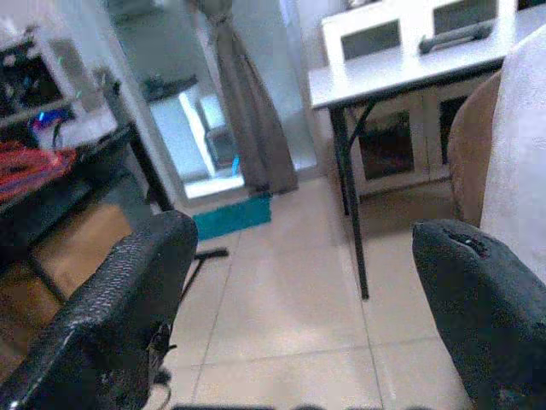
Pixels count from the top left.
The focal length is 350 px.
How far apart, point to point, are the spot at pixel (51,36) and the spot at pixel (194,245), in mm? Answer: Looks like 1545 millimeters.
Determine the distance from the spot at pixel (158,206) to the spot at pixel (134,235). [mm] Answer: Straight line: 1892 millimeters.
Measure the spot at pixel (458,152) to the spot at pixel (495,301), straight line. [mm] Answer: About 633 millimeters.
Along the viewing direction, how far away is the spot at pixel (134,235), in mm? Answer: 79 millimeters.
